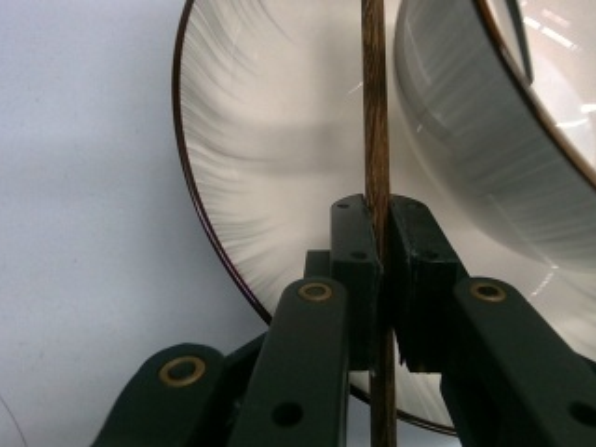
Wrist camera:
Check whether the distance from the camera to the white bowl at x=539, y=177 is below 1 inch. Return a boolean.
false
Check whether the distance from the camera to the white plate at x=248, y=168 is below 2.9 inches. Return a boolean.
false
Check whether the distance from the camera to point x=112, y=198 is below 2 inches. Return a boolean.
false
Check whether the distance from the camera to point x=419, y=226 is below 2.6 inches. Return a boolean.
false
